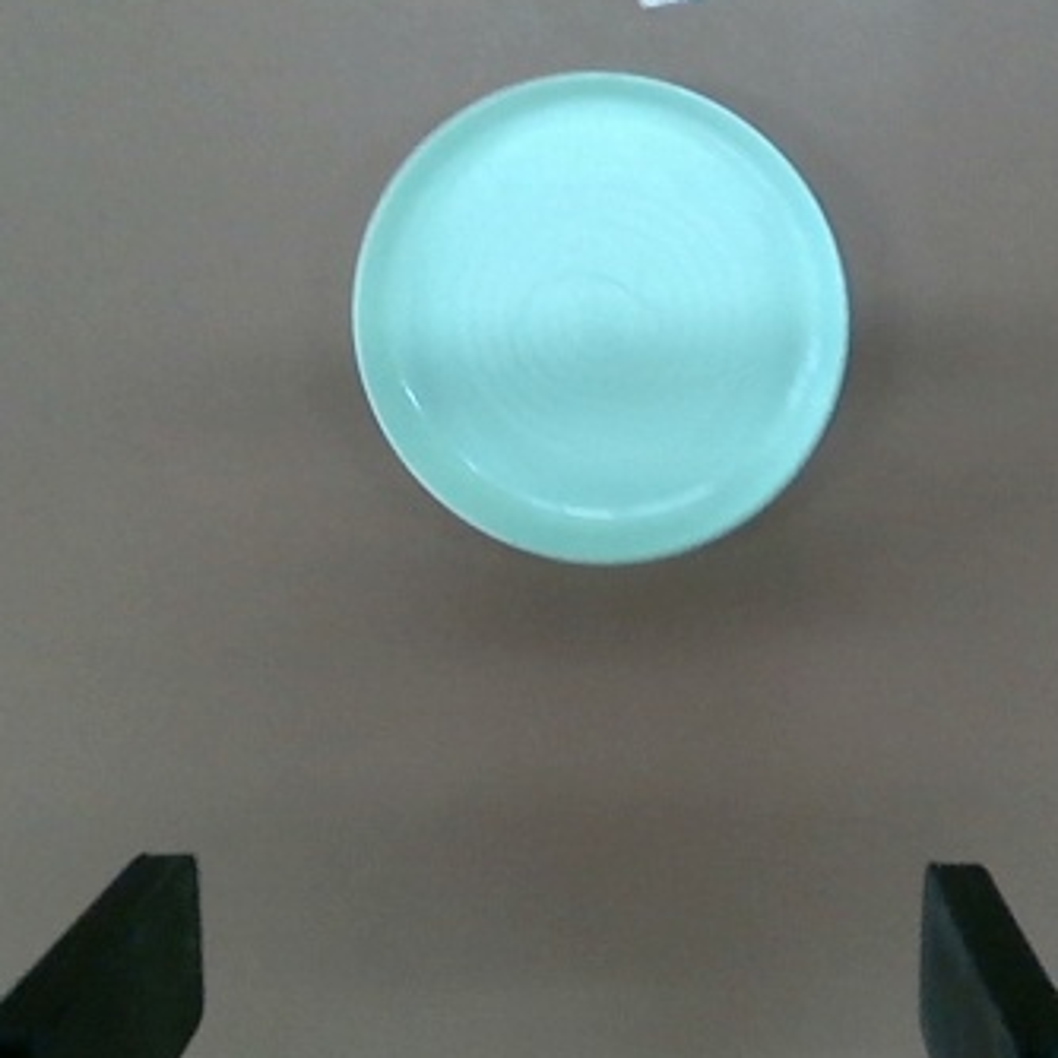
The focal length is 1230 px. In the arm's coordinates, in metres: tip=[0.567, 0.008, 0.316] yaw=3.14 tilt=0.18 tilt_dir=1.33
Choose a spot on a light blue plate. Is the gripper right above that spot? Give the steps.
Light blue plate: pixel (603, 318)
Going straight down, the gripper lands at: (651, 367)
Gap right in the picture ≈ -0.018 m
Gap up in the picture ≈ 0.019 m
Picture right, in the arm's axes = (cos(yaw), sin(yaw)) = (cos(3.14), sin(3.14)) = (-1.000, 0.002)
Picture up, in the arm's axes = (-sin(yaw), cos(yaw)) = (-0.002, -1.000)
Move = gap right × picture right + gap up × picture up = -0.018 × (-1.000, 0.002) + 0.019 × (-0.002, -1.000) = (0.018, -0.019) m
Goal = tip + move = (0.567, 0.008) + (0.018, -0.019) = (0.585, -0.011) m
Length of the move = √(0.018² + (-0.019)²) = 0.026 m
Lined up (within 0.02 m)? 0.026 ≥ 0.02, so no
